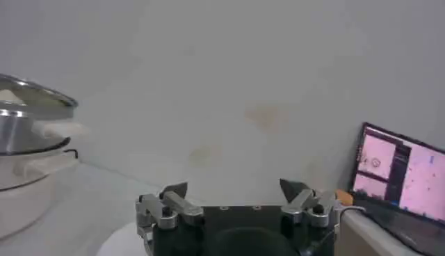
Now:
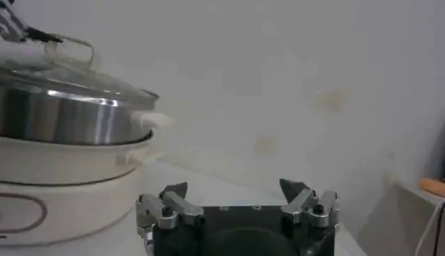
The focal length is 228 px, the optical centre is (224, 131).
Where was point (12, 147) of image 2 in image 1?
out of view
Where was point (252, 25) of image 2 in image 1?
[191, 40]
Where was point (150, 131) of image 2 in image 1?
[64, 140]
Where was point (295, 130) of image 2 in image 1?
[228, 141]
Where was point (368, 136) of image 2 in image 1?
[293, 150]
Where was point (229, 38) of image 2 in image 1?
[169, 50]
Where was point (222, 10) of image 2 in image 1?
[163, 23]
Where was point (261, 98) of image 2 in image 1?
[197, 110]
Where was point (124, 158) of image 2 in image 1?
[22, 168]
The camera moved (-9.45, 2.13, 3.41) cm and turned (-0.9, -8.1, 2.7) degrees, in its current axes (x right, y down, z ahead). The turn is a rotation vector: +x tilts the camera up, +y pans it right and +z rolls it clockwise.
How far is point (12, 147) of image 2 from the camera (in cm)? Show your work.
Match in image 1: out of view, so can't triangulate
Depth ≈ 25.4 cm
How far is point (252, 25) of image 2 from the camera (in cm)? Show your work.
Match in image 1: (191, 40)
Lens distortion: small
Without the rotation = (191, 40) rotated by (0.9, 8.1, -2.7) degrees = (219, 38)
Parallax in x = 219 - 252 = -33 px
Pixels from centre = 219 - 224 = -5 px
Depth = (focal length · move right - pixels from centre · move ahead) / parallax = (228 · (-9.45) - (-5) · 3.41) / (-33) = (-2154.6 - (-17.05)) / (-33) = -2137.55 / (-33) = 64.8 cm
